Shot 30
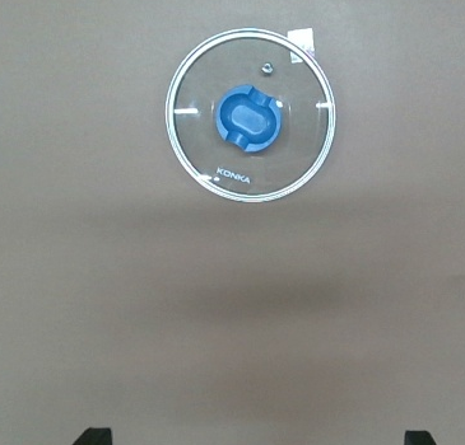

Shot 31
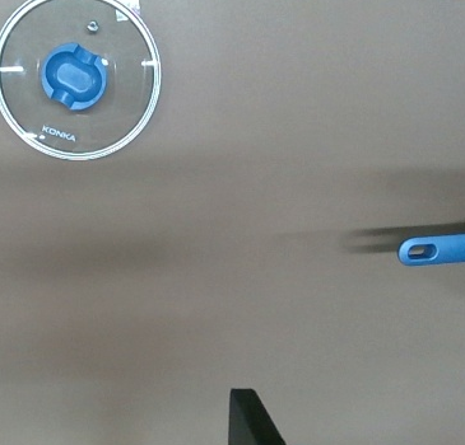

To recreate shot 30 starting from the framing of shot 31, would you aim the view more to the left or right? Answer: left
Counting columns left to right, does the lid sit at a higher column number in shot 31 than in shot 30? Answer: no
